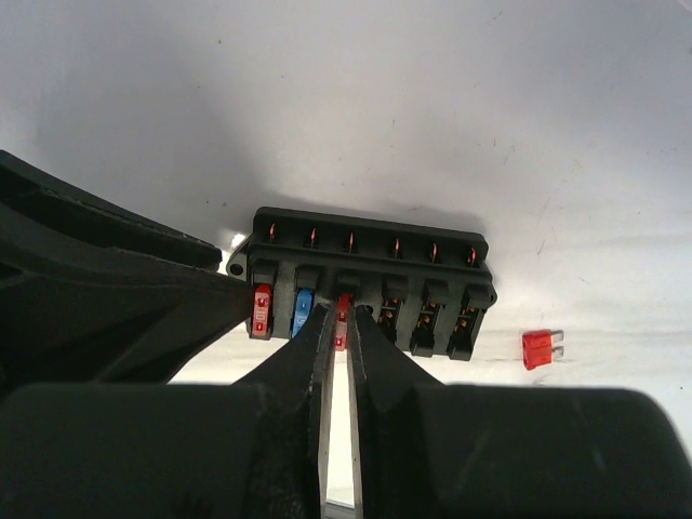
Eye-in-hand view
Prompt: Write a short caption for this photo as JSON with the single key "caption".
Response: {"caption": "A gripper over a black fuse box on a white surface"}

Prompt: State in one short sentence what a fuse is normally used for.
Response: It protects an electrical circuit by breaking it when too much current flows.

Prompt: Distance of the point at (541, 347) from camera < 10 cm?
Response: No

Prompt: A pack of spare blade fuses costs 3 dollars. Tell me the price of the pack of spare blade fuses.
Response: 3 dollars

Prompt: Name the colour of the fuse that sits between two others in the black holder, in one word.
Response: Blue

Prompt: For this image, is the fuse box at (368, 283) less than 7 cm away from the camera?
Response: No

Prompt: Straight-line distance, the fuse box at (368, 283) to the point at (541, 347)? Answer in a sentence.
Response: The point at (541, 347) lies at a distance from the fuse box at (368, 283) of about 10.0 cm.

